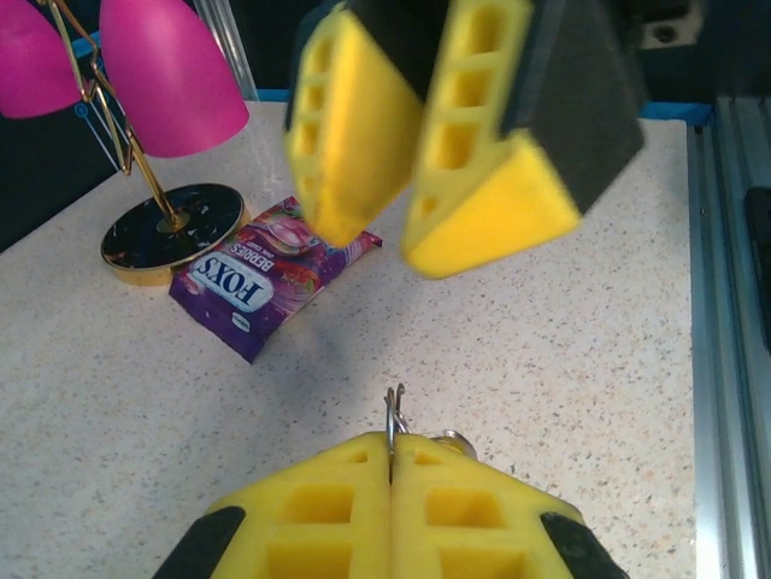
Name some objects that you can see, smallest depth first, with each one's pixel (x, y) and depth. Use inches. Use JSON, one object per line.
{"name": "pink lamp", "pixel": [170, 88], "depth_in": 12.0}
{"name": "purple candy bag", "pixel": [242, 290], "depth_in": 15.6}

